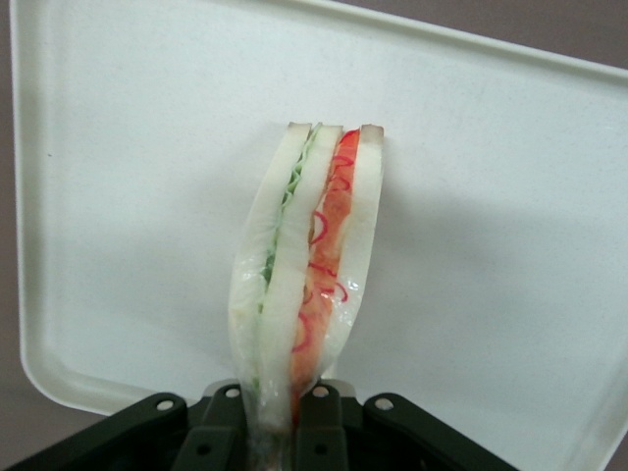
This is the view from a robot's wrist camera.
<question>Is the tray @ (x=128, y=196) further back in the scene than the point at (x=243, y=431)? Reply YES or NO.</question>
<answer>YES</answer>
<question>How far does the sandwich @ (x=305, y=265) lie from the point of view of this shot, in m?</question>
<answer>approx. 0.148 metres</answer>
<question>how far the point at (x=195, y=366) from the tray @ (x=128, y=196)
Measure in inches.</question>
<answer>approx. 4.6 inches</answer>
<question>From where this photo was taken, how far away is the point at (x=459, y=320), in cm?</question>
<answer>approx. 22.5 centimetres</answer>
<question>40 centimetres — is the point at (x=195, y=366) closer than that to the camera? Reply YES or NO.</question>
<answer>YES</answer>
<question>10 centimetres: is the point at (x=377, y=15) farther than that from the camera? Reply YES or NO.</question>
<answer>YES</answer>
